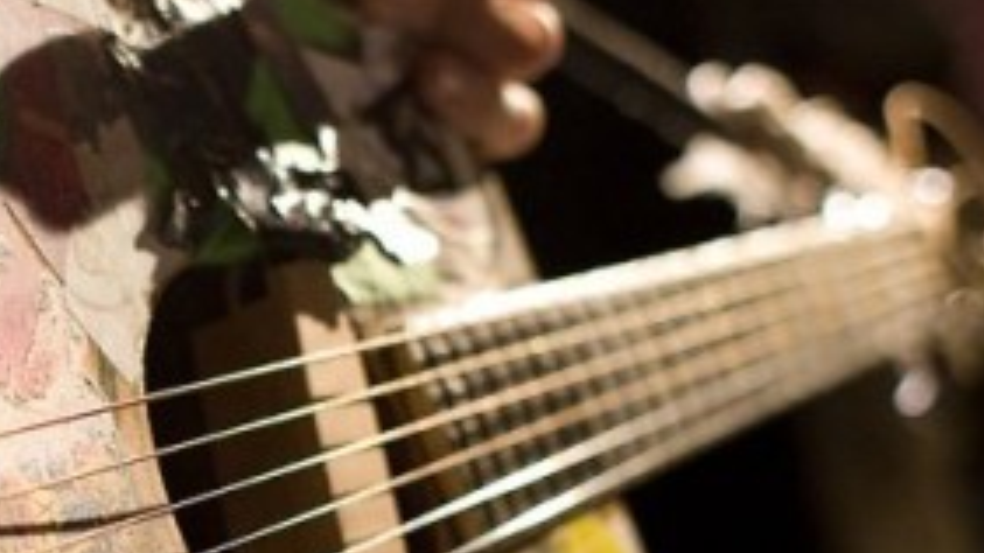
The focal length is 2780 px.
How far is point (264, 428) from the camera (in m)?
0.566
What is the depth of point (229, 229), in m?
0.577
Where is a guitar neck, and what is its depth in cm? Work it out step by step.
Location: (649, 362)
Endpoints: (425, 446), (943, 264)
Apparent size = √((943 − 425)² + (446 − 264)²) = 549 px
Actual size ≈ 14.5 cm
Depth = focal length × actual size / apparent size = 2780 × 14.5 / 549 = 73.4 cm
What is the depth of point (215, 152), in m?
0.584
